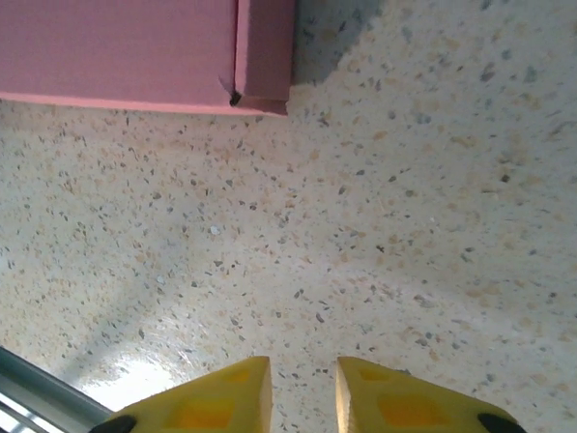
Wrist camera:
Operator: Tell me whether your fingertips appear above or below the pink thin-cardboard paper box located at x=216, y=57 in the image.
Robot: below
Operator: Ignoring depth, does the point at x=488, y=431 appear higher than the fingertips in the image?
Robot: no
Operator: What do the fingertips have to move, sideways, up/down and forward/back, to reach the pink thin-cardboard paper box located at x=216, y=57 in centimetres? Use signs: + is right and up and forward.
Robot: (-2.1, 7.1, 3.3)
